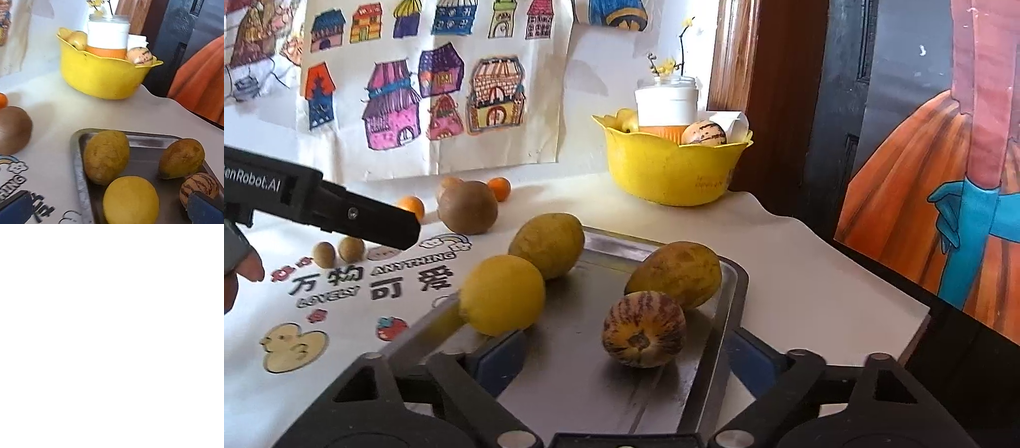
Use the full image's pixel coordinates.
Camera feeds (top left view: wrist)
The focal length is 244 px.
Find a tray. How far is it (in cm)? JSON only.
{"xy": [142, 138], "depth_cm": 38.2}
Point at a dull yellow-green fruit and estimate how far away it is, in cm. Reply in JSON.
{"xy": [106, 157], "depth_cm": 27.0}
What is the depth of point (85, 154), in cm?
28.3
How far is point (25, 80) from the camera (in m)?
0.457
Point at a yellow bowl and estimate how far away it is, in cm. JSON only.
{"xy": [104, 73], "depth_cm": 42.1}
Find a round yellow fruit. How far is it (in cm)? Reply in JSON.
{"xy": [131, 205], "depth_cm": 21.6}
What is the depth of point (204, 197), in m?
0.118
